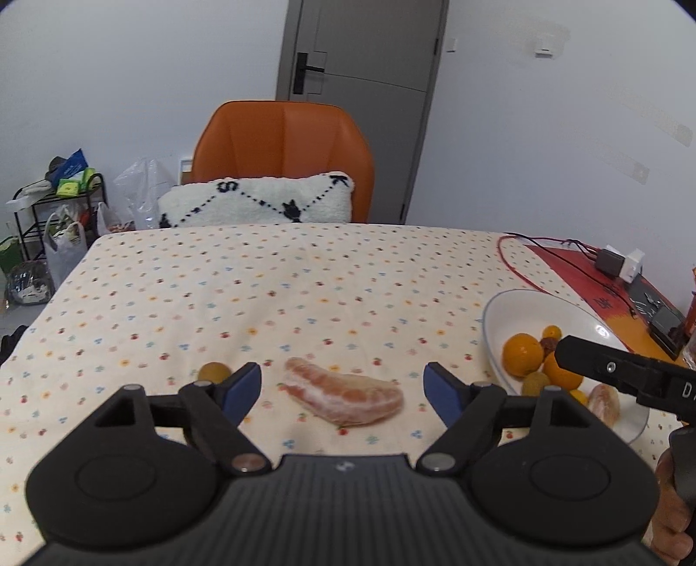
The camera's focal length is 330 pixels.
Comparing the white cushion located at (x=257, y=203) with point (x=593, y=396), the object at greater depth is the white cushion located at (x=257, y=203).
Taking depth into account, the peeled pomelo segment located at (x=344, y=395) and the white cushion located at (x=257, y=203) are 59.4 centimetres apart.
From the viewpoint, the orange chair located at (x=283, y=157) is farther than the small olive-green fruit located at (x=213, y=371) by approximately 61.6 centimetres.
